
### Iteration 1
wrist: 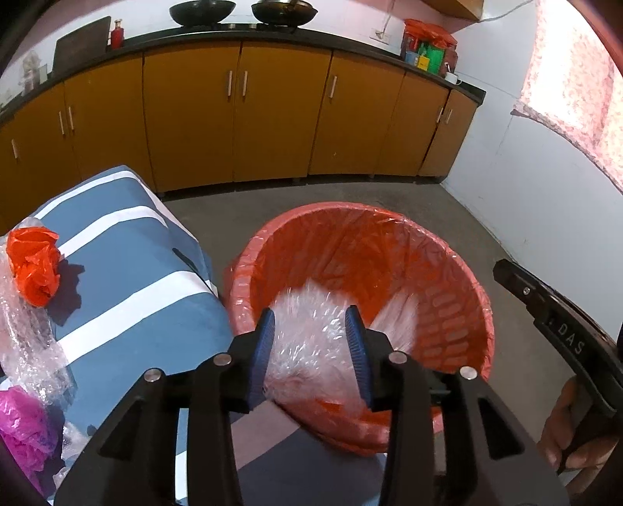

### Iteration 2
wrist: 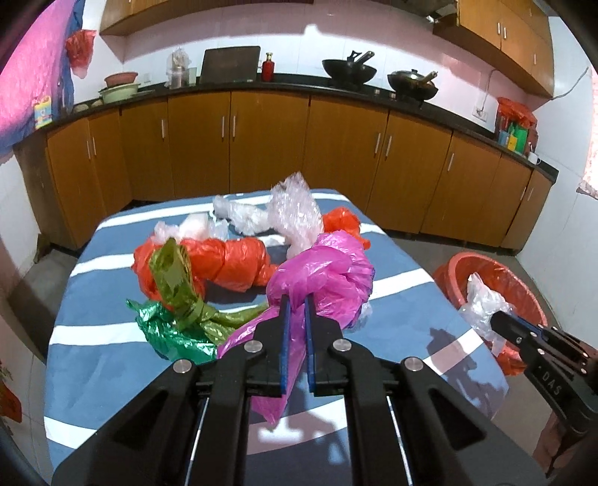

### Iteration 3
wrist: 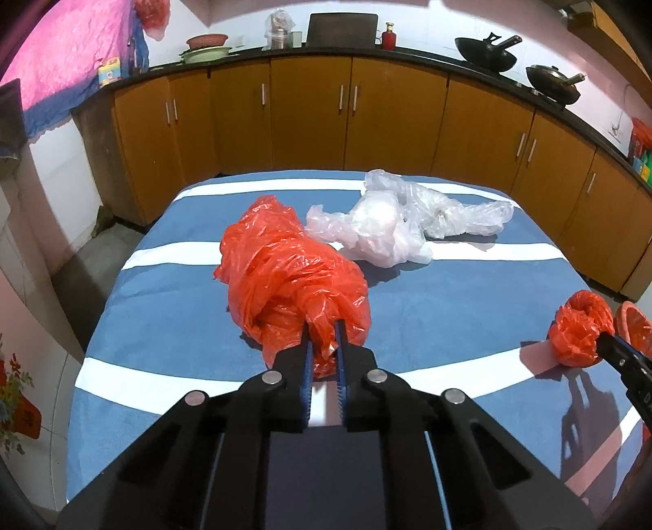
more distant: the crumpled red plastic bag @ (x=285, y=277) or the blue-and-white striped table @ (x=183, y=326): blue-and-white striped table
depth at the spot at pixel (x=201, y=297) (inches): 7.0
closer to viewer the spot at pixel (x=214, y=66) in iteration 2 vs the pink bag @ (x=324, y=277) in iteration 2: pink bag @ (x=324, y=277) in iteration 2
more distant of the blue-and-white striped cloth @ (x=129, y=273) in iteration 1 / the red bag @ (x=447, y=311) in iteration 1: red bag
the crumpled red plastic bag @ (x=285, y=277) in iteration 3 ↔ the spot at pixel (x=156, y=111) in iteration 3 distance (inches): 47.2
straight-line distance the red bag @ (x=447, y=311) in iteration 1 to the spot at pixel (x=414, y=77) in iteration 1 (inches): 47.9
